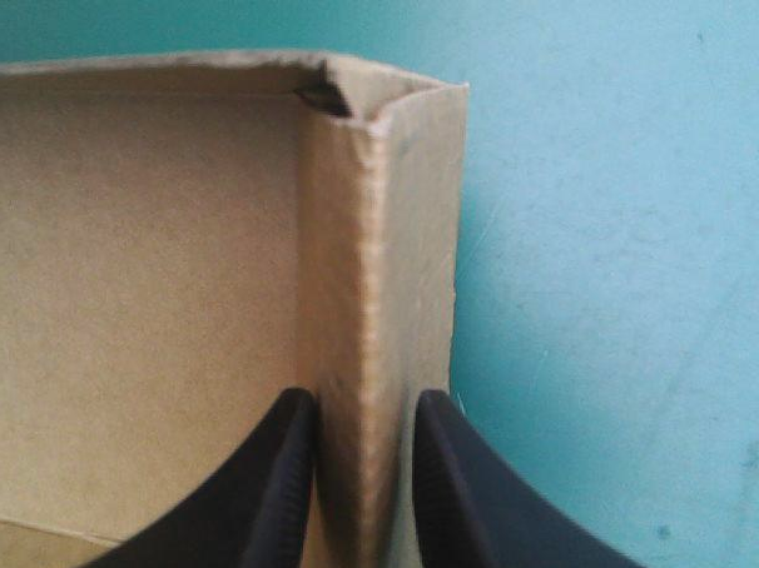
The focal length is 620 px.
According to the wrist camera, the box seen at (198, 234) sits relative to the claw's center line at 0.015 m up.
To be level with the box, the gripper must still advance 0.084 m.
Measured sideways from the fingers, the position of the box is 0.052 m left.
